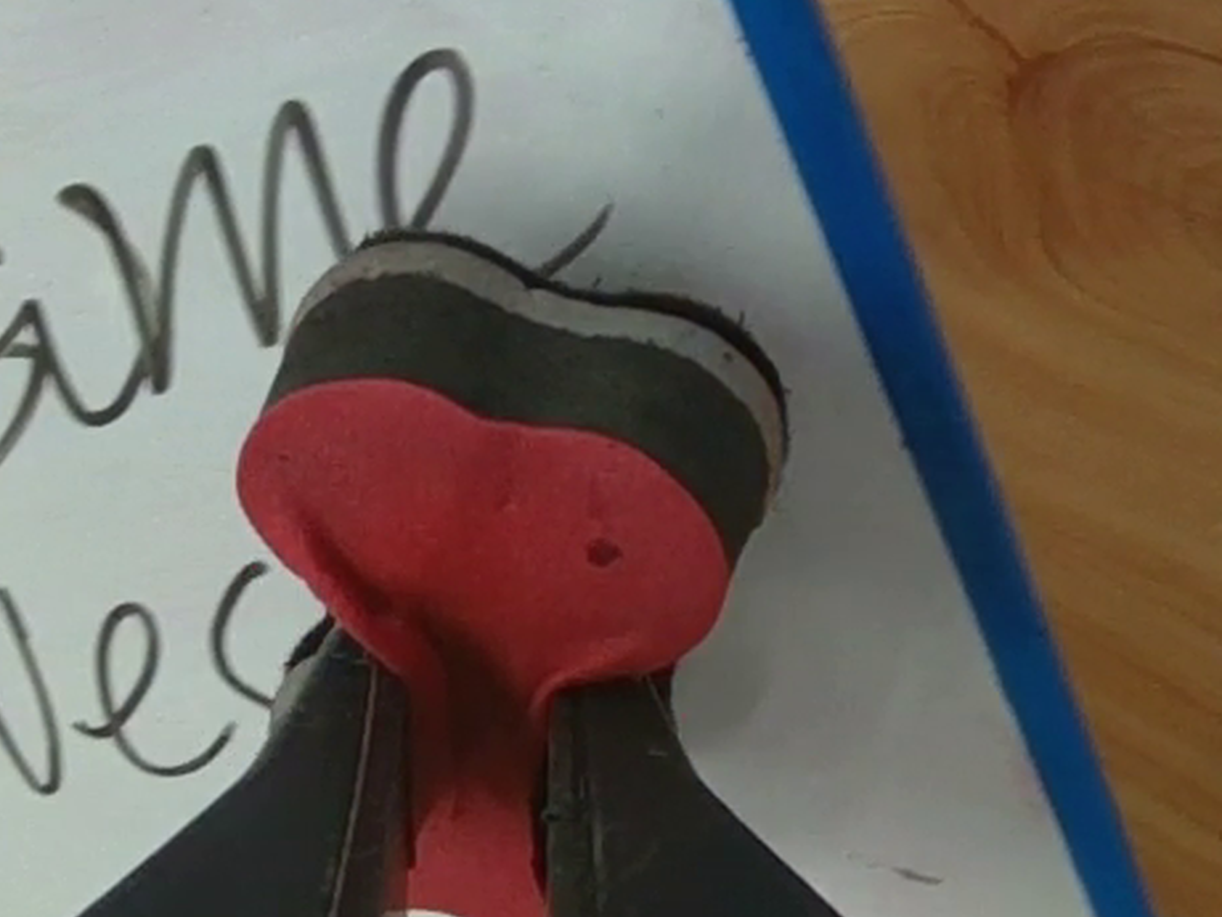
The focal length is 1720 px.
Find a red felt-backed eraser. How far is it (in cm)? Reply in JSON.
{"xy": [507, 470], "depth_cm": 11.6}
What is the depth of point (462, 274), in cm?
12.6
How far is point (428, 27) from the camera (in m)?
0.133
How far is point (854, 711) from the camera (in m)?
0.157
